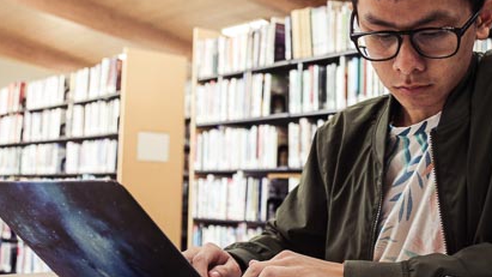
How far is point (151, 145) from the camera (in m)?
5.414
